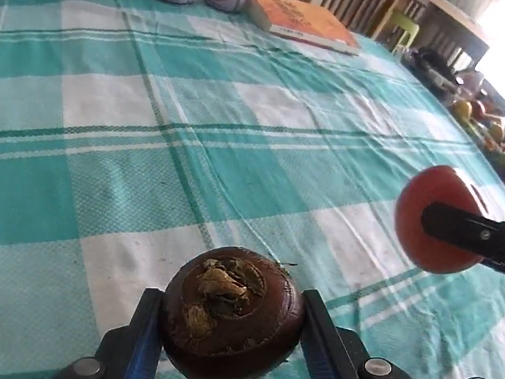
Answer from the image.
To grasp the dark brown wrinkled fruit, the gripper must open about 4.5 centimetres.
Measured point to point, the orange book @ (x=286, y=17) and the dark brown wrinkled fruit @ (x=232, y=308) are 54.7 centimetres apart.
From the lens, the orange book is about 52.2 centimetres away.
